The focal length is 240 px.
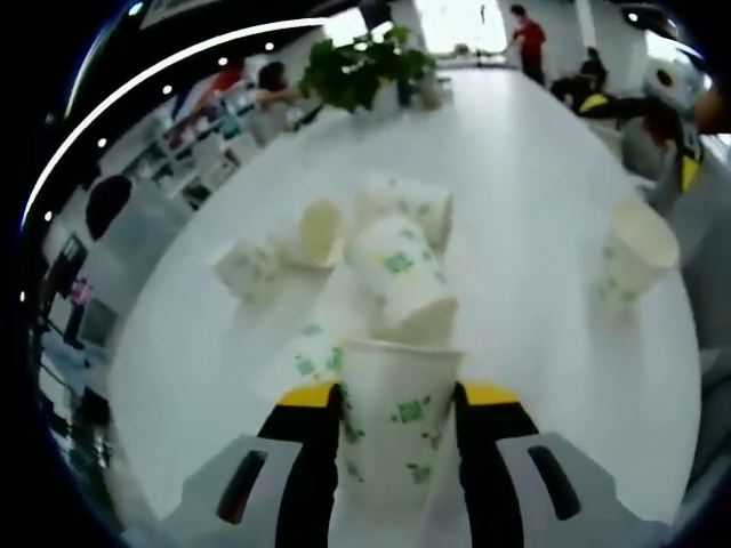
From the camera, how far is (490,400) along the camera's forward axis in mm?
80

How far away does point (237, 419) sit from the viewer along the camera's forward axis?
182 millimetres

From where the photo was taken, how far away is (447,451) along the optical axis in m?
0.136

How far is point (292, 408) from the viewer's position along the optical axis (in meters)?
0.082

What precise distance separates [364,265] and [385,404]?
4.14 inches

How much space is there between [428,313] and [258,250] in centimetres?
18.8

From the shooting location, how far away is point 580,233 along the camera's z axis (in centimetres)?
20.9

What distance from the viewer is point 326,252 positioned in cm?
24.2

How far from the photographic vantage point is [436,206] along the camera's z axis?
21.2 cm

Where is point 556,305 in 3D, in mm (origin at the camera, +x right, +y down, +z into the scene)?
(144, 21, 176)

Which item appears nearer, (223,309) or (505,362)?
(505,362)

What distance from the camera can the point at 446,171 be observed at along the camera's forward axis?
33.6 centimetres

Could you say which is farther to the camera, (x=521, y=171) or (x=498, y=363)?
(x=521, y=171)

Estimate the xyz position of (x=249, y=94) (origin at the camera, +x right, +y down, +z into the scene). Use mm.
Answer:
(-3030, -3992, 3371)

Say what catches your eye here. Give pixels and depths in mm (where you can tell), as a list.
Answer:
- lone upright cup (631, 258)
- white table (537, 148): 331 mm
- toppled cup (402, 280): 161 mm

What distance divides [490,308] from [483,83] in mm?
1114

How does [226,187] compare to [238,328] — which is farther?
[226,187]

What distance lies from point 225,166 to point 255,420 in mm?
2814
